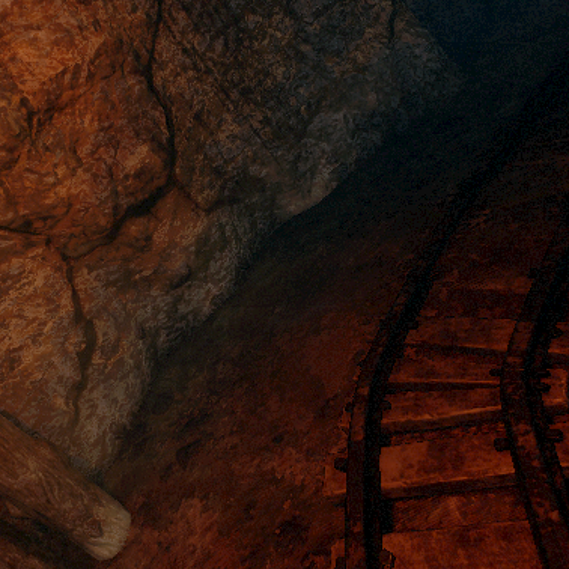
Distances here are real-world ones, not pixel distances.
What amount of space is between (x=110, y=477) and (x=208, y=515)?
113 centimetres

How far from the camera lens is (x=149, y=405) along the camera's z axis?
4049 millimetres

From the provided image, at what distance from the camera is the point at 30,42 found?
3.02 meters

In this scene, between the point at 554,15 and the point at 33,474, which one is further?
the point at 554,15

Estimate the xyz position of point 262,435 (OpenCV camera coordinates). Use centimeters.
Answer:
(-16, 99, 321)

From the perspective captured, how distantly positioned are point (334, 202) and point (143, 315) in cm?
222

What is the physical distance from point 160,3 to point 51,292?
257 centimetres

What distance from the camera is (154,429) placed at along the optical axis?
12.5 ft

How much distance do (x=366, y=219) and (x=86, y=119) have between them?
244 centimetres

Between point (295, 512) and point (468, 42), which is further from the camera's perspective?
point (468, 42)

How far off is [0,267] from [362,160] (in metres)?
3.66

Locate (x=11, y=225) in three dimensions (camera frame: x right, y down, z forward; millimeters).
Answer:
(-1995, -434, 3245)

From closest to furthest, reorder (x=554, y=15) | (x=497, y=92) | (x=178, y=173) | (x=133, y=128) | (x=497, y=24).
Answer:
(x=133, y=128) < (x=178, y=173) < (x=497, y=92) < (x=554, y=15) < (x=497, y=24)

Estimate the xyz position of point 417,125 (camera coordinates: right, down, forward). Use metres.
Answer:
(1.31, -1.61, 5.06)

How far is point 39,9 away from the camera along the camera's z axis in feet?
9.92

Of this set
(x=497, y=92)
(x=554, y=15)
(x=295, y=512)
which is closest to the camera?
(x=295, y=512)

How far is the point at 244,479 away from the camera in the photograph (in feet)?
9.89

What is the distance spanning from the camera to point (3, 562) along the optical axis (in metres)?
2.69

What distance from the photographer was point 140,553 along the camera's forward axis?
9.81 feet

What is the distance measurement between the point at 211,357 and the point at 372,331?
63.1 inches

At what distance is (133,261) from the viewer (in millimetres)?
4096

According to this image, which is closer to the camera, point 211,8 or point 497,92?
point 211,8

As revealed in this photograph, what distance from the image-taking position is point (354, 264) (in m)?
3.89
